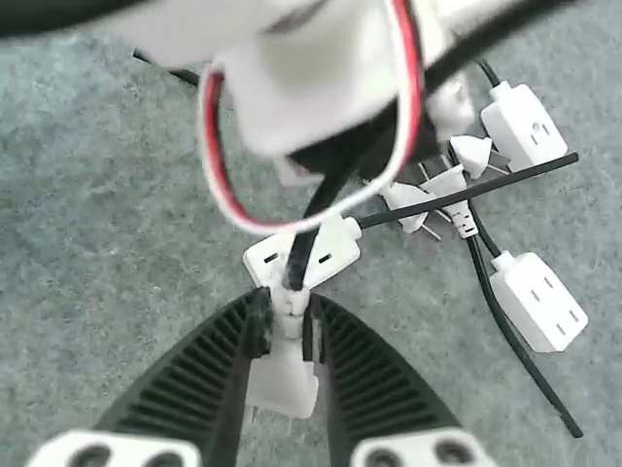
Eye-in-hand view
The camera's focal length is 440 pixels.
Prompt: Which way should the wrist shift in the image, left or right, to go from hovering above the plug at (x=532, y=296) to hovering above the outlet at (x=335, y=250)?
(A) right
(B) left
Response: B

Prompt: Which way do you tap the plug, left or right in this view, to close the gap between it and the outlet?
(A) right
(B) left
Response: B

